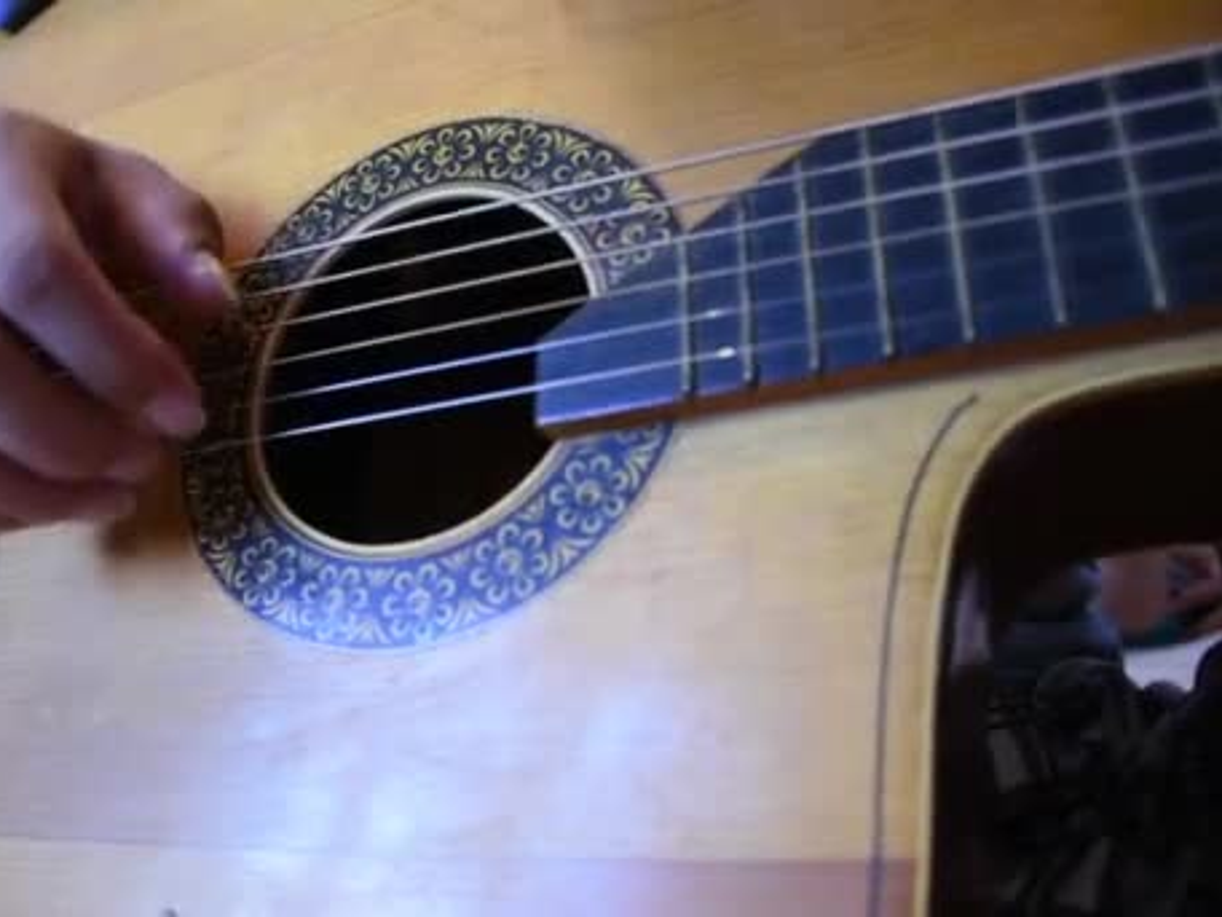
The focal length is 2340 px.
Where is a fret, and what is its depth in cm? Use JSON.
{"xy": [1078, 221], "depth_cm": 46.9}
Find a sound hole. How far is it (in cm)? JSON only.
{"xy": [416, 374], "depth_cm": 58.6}
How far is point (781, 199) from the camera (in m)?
0.51
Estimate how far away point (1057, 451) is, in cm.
48.3
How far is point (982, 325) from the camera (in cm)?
47.0
